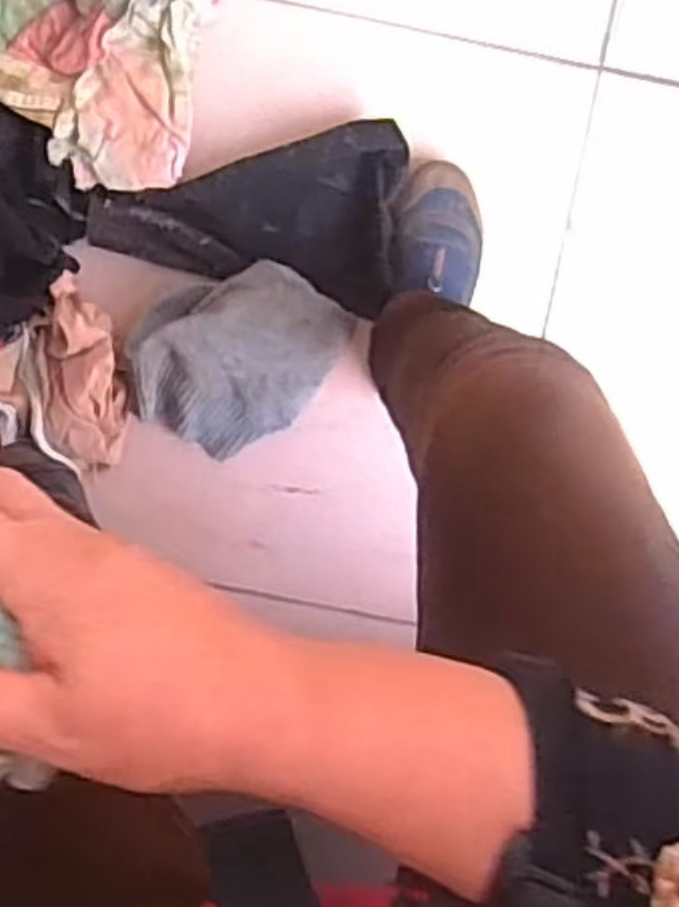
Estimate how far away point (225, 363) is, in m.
0.98
